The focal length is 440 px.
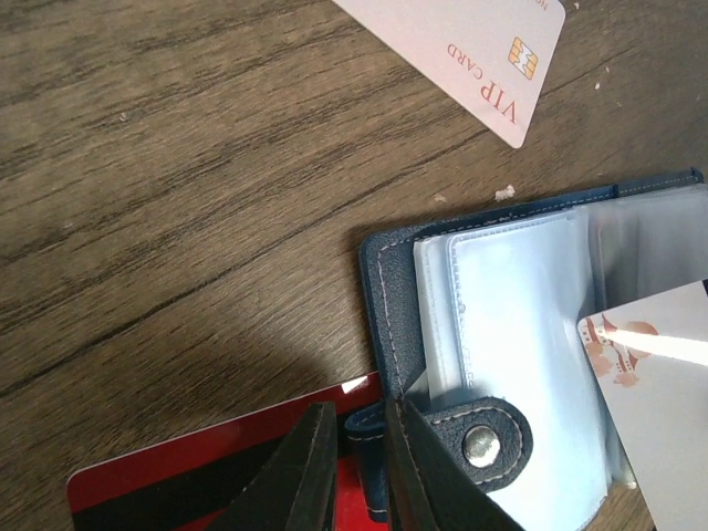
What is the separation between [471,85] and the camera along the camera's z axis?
12.4cm

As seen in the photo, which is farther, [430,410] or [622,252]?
[622,252]

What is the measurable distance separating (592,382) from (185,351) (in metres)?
0.12

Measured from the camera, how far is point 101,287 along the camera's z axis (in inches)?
3.21

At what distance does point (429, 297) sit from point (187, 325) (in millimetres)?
55

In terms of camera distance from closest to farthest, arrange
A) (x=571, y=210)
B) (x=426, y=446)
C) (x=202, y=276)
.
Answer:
(x=426, y=446) → (x=202, y=276) → (x=571, y=210)

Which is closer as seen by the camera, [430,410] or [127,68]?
[127,68]

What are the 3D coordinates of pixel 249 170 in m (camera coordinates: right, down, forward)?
(-0.024, -0.021, 0.094)

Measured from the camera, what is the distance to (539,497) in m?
0.12

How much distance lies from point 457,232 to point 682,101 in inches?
5.64

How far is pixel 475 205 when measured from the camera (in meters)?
0.13

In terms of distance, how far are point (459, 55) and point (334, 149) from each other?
4.9cm

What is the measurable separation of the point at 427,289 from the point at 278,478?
0.189 feet

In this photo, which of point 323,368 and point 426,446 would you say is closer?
point 426,446

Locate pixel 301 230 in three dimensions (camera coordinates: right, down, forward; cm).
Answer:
(-1.3, -0.9, 10.0)

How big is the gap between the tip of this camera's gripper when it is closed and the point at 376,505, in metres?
0.02

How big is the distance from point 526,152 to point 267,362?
10.0cm

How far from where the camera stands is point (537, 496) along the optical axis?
0.401ft

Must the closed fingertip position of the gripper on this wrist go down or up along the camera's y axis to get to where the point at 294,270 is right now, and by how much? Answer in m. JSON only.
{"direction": "up", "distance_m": 0.034}

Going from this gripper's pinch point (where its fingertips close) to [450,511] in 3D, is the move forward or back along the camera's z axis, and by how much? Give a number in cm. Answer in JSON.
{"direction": "back", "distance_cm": 4.2}

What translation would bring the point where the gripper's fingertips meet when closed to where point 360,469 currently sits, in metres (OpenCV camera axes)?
(0.000, 0.011, 0.003)

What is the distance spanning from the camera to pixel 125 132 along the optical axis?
8.3 centimetres

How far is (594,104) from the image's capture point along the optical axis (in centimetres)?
15.1

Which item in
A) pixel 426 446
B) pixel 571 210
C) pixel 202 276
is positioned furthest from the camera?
pixel 571 210

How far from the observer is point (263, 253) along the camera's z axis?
9.6 centimetres

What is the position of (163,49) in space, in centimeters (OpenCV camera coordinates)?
(-3.9, -4.4, 8.6)

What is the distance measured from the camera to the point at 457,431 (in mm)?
101
